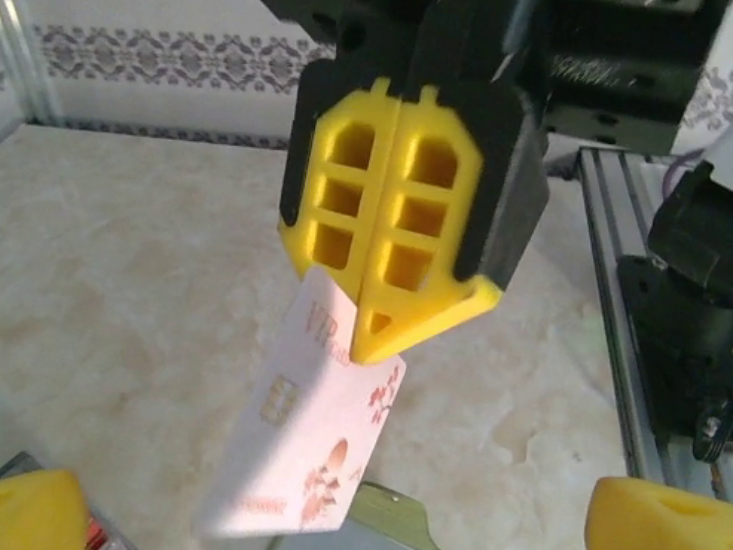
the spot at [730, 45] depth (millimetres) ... 627
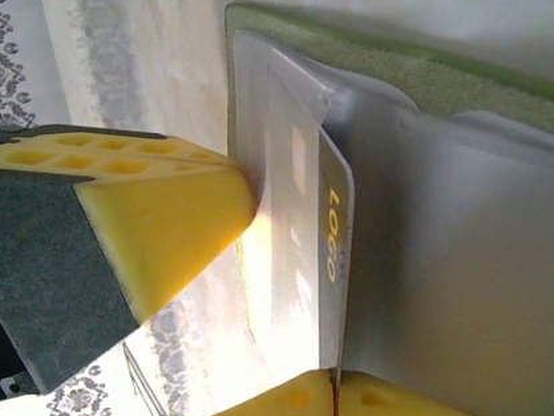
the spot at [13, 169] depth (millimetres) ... 123
